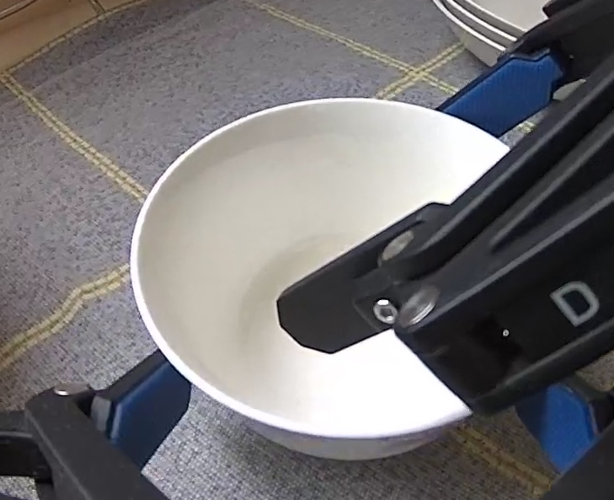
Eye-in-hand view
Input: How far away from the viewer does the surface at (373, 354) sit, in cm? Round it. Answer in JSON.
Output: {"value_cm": 18}
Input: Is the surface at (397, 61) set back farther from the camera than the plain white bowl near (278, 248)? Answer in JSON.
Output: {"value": true}
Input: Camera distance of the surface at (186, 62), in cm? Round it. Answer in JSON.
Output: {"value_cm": 31}
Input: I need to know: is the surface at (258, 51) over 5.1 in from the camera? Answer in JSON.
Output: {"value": true}
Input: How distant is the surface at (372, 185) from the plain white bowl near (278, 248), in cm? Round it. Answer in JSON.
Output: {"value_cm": 3}
